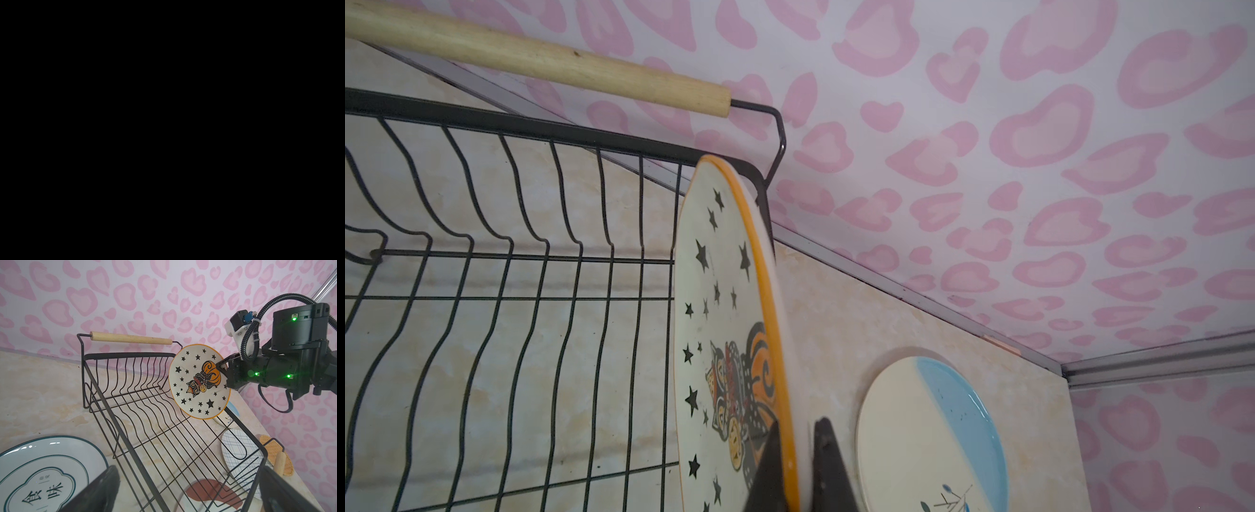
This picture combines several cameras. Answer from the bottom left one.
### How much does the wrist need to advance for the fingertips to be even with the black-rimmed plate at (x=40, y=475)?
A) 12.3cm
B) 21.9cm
A)

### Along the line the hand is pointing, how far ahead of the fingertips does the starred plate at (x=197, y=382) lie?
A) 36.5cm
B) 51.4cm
A)

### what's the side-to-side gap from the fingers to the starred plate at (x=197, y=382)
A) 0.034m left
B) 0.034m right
B)

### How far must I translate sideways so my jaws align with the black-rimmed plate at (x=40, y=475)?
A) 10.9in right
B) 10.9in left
B)

